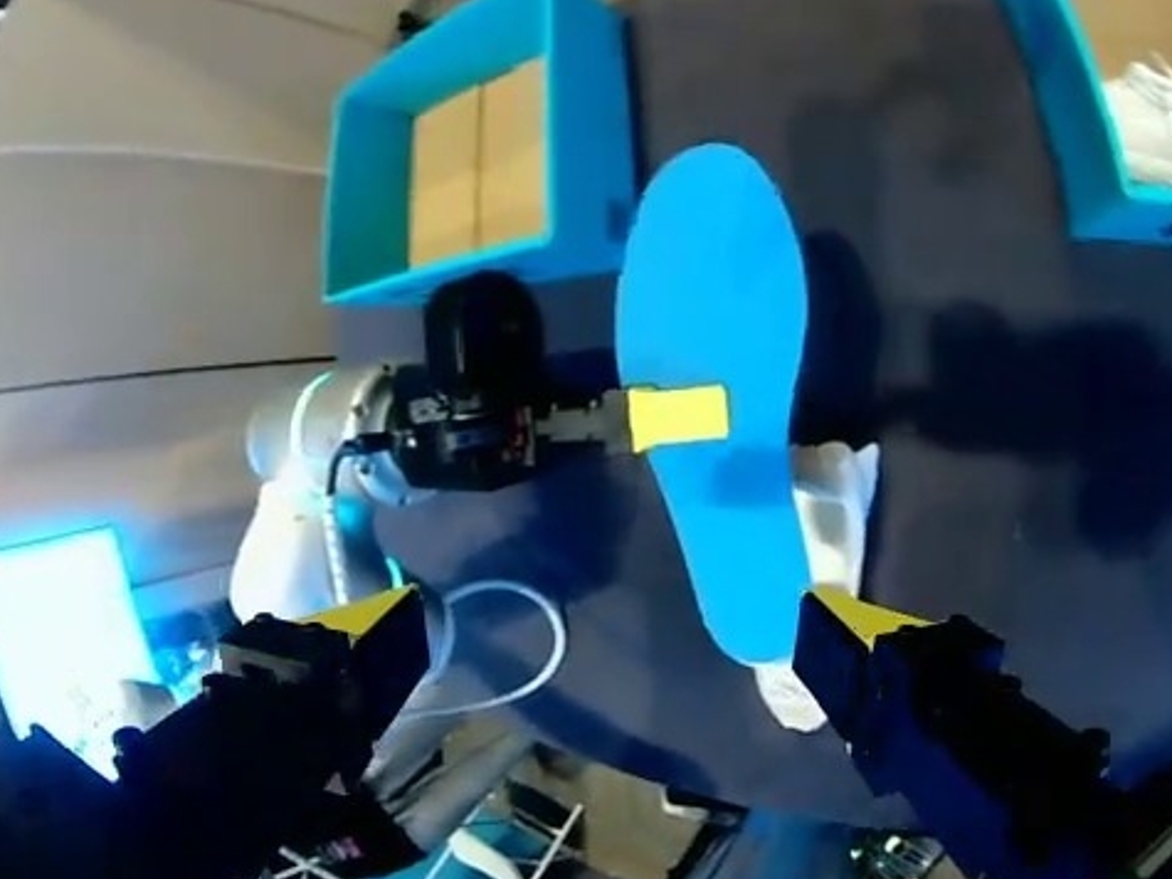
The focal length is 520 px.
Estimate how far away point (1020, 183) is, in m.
0.304
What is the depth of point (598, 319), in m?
0.532
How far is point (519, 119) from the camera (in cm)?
55.5
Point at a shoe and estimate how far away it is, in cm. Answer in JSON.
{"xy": [825, 519], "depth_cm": 36.4}
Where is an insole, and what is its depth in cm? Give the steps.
Pixel: (714, 366)
Endpoints: (630, 407), (793, 405)
Size in the image = √((793 − 630)² + (407 − 405)²) = 163 px
Actual size ≈ 6.8 cm
Distance from the camera = focal length × actual size / size in the image = 520 × 6.8 / 163 = 21.7 cm
